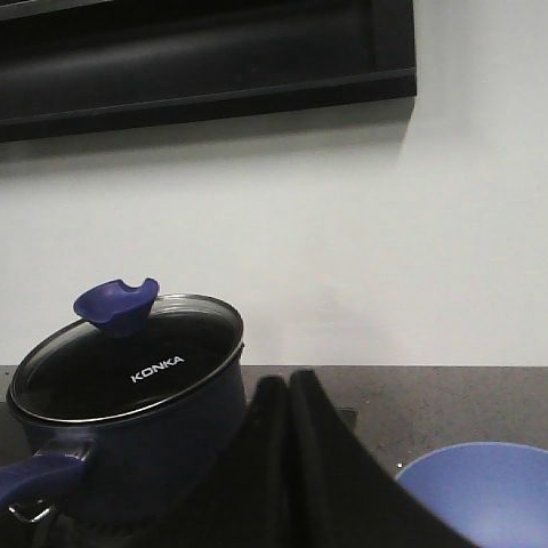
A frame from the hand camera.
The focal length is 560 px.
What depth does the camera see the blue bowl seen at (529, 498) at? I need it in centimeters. 38.7 centimetres
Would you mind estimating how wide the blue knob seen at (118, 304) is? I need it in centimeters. 5.7 centimetres
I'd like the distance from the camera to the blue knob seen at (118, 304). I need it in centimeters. 41.2 centimetres
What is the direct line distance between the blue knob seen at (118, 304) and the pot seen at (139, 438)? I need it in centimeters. 10.3 centimetres
